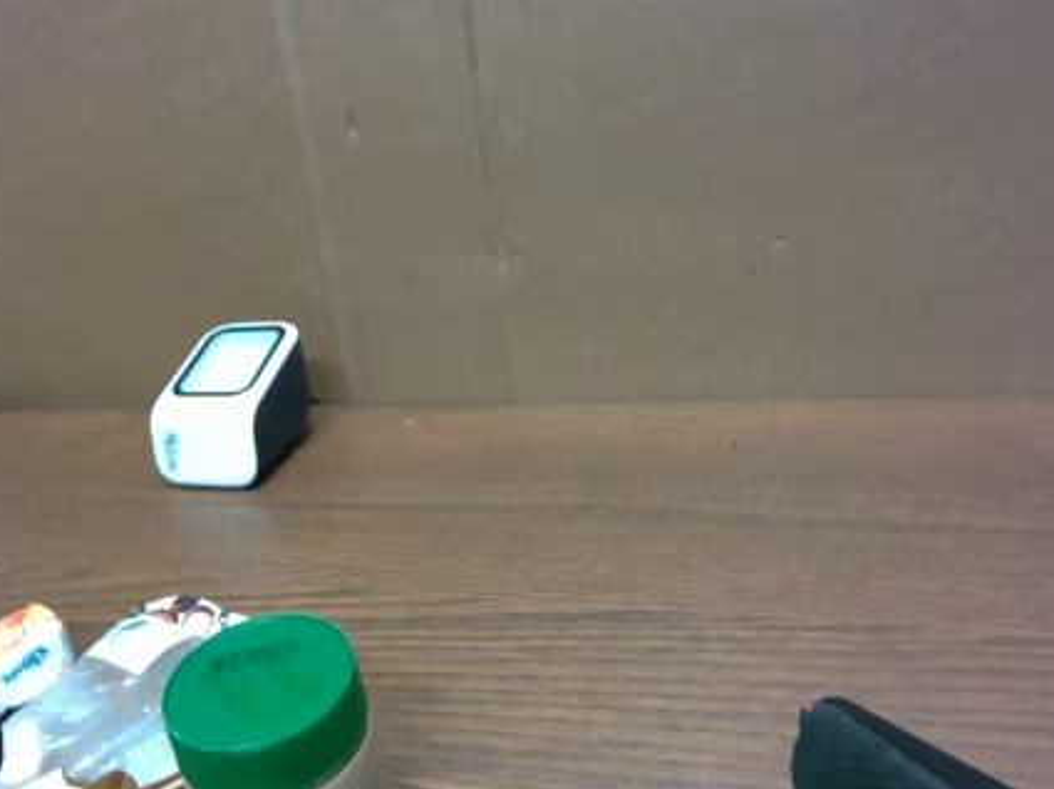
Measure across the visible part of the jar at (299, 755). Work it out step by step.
Actual size: about 6.0 cm
Edges: (188, 783), (374, 737)
Size in pixels = sqrt((374 - 188)^2 + (783 - 737)^2) = 192 px
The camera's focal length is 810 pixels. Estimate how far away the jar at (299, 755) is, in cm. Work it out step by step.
Depth = focal length * actual size / size in pixels = 810 * 6.0 / 192 = 25.3 cm
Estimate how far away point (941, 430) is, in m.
0.51
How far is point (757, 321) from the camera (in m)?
0.56
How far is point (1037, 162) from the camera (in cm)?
47.2
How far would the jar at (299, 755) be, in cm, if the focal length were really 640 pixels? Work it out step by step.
Depth = focal length * actual size / size in pixels = 640 * 6.0 / 192 = 20.0 cm
